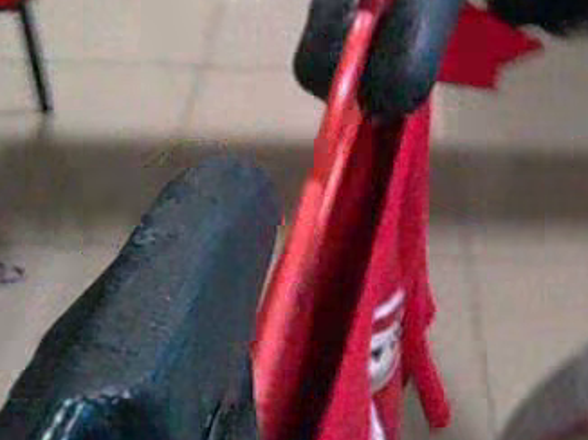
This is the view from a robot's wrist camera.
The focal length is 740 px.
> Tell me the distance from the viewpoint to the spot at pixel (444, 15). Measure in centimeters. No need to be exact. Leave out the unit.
17
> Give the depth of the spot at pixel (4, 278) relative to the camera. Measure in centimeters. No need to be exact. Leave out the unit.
117
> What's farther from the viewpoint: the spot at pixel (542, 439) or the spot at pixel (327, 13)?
spot at pixel (542, 439)
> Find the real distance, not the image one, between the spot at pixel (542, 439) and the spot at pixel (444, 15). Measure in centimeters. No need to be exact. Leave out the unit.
45
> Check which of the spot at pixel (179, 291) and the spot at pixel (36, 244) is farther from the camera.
spot at pixel (36, 244)
